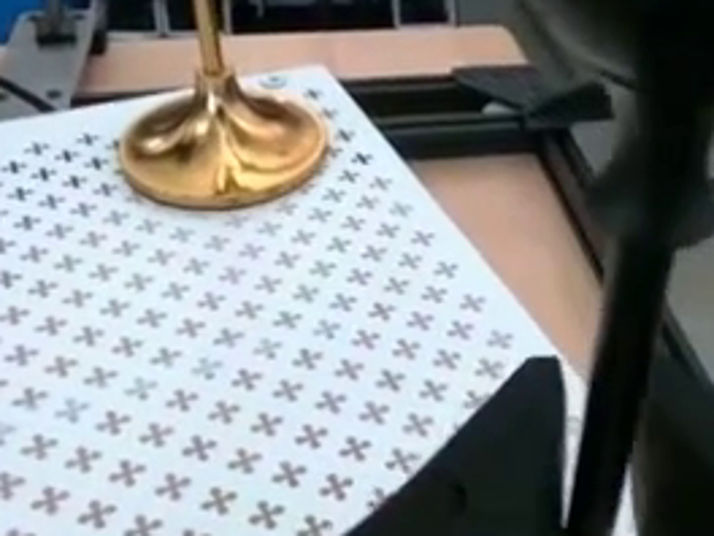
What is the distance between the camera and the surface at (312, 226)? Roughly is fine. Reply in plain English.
271 millimeters, roughly.

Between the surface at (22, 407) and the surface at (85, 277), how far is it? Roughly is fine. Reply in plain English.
Roughly 47 millimeters in a straight line.

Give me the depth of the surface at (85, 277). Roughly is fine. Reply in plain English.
The surface at (85, 277) sits about 256 millimeters away.

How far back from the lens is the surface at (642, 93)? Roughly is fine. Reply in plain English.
About 69 millimeters from the camera.

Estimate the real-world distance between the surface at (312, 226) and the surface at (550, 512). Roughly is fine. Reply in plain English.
They're about 199 millimeters apart.

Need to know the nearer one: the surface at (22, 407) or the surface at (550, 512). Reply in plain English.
The surface at (550, 512), by the look of it.

